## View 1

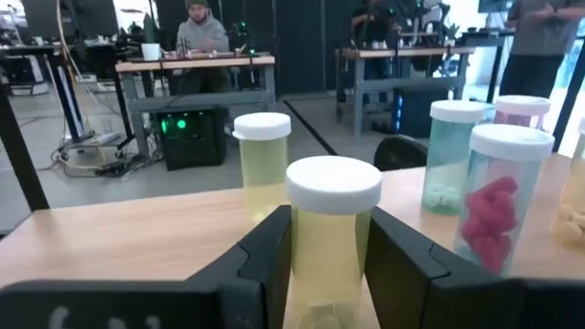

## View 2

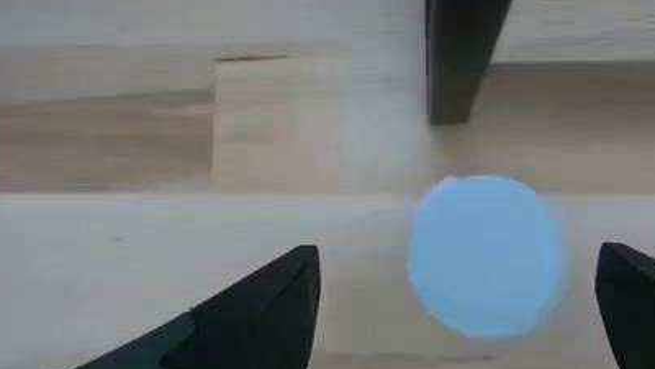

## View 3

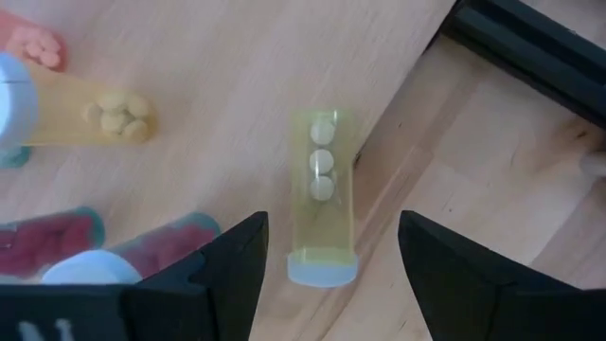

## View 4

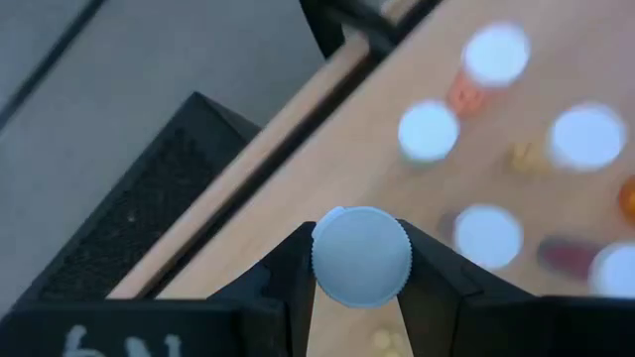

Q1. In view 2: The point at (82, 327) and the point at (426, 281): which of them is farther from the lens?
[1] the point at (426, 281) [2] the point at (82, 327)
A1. [2]

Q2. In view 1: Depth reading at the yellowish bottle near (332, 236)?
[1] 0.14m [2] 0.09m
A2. [2]

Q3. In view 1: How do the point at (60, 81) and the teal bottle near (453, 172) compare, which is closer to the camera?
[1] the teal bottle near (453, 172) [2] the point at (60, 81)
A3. [1]

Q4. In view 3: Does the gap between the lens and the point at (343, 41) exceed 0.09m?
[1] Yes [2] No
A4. [1]

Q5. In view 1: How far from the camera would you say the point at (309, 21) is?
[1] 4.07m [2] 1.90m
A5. [1]

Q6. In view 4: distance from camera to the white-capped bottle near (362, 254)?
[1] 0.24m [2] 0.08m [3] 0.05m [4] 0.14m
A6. [2]

